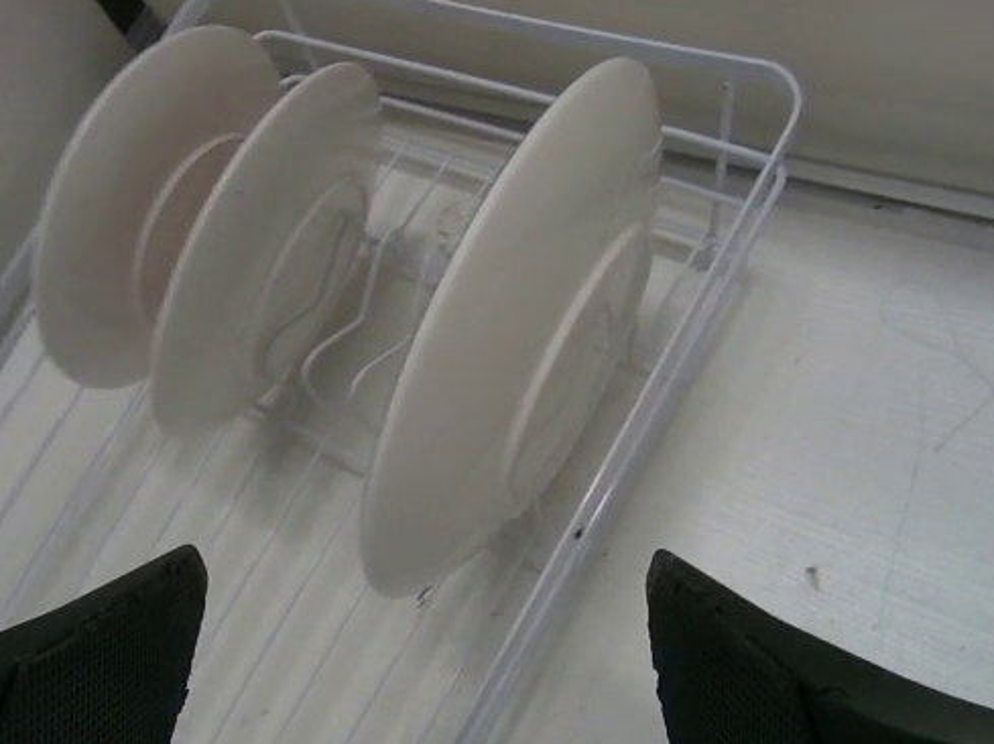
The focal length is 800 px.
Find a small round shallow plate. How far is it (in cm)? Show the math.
Pixel: (277, 236)
Opposite edges: (181, 431), (362, 69)
Size in pixels = √((362 - 181)² + (431 - 69)²) = 405 px
Physical size ≈ 16.6 cm
Depth = focal length × physical size / size in pixels = 800 × 16.6 / 405 = 32.8 cm
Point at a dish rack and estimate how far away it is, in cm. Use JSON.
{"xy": [344, 712], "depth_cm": 38.1}
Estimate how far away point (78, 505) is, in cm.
47.1
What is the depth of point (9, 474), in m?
0.498
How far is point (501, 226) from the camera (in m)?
0.204
